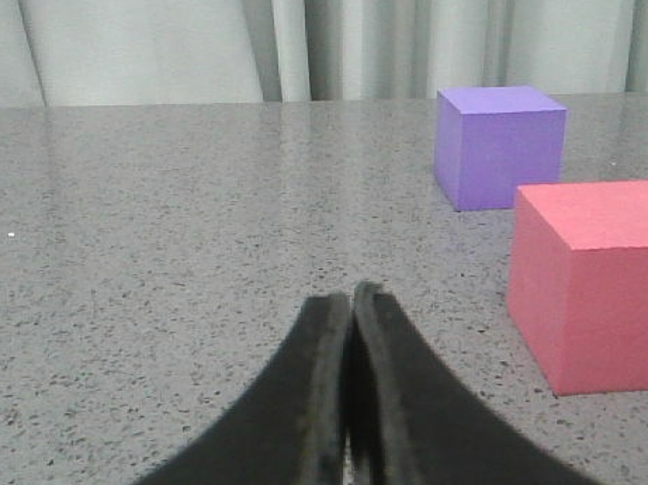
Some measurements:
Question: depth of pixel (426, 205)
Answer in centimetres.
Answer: Approximately 41.2 centimetres.

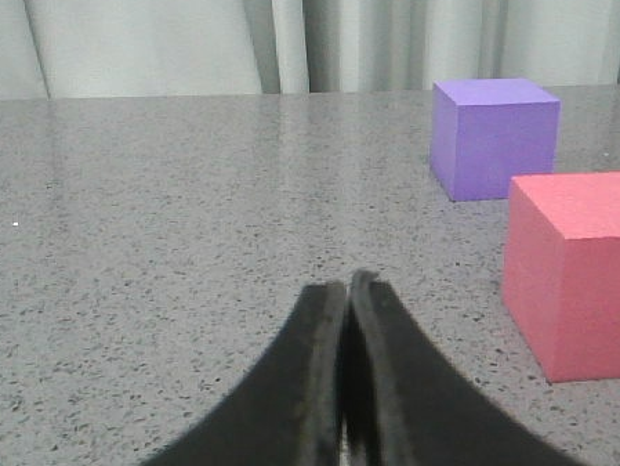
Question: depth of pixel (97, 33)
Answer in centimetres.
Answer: Approximately 62.2 centimetres.

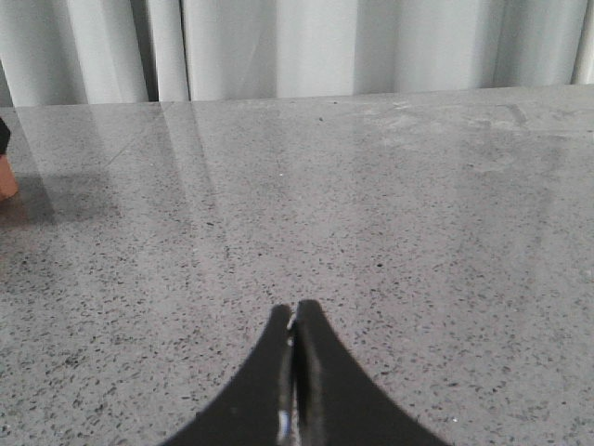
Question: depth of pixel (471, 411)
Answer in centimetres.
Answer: Approximately 18.2 centimetres.

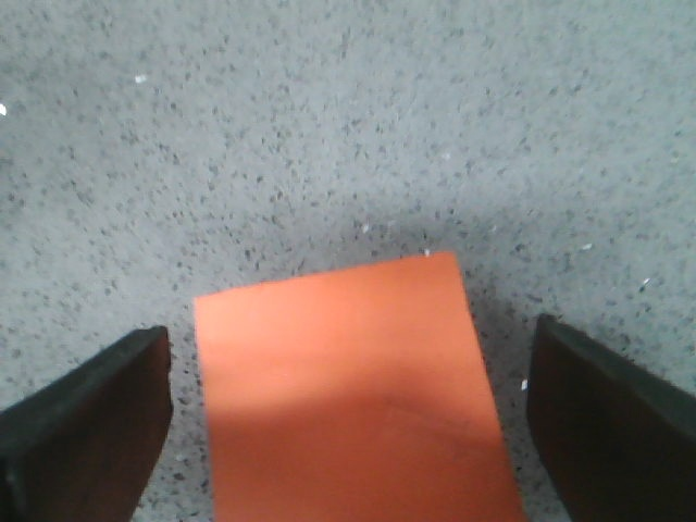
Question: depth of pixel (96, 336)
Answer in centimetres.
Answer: Approximately 17.3 centimetres.

